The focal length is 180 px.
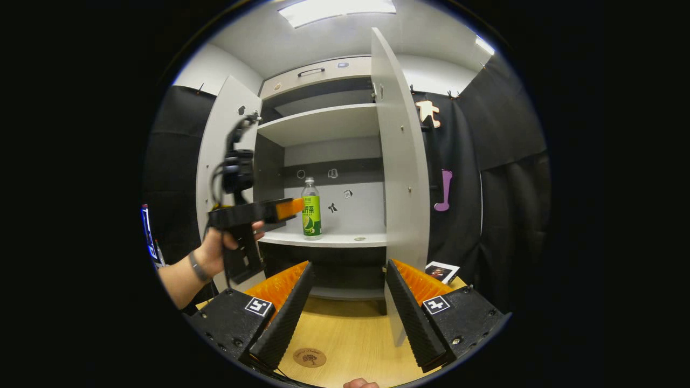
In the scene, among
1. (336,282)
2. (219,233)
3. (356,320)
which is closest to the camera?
(219,233)

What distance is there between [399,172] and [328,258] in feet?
2.273

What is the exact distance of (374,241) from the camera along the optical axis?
47.7 cm

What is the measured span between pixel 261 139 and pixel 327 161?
331 millimetres

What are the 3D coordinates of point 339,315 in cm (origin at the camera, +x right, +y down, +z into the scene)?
(-2.5, 47.7, 46.9)

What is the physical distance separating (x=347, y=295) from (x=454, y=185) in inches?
38.20

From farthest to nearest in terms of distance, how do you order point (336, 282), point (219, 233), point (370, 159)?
1. point (370, 159)
2. point (336, 282)
3. point (219, 233)

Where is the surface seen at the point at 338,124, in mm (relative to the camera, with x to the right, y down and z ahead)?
(-30, -315, 585)

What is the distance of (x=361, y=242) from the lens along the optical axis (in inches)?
18.90

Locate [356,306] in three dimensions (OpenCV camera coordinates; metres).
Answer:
(0.039, 0.470, 0.524)

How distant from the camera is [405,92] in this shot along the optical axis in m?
0.186

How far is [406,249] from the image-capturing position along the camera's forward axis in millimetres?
246

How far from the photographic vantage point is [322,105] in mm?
667

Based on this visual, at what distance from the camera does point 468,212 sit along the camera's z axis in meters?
0.942

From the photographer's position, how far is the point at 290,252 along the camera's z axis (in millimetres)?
831

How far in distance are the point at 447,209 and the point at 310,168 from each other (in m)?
0.886

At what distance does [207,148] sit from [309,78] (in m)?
0.466

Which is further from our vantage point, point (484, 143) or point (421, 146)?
point (484, 143)

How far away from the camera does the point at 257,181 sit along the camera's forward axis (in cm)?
61.5

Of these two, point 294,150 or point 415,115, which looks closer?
point 415,115

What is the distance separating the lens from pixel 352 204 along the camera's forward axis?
76.1cm

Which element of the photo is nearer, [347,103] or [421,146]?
[421,146]

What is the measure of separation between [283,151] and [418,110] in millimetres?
933
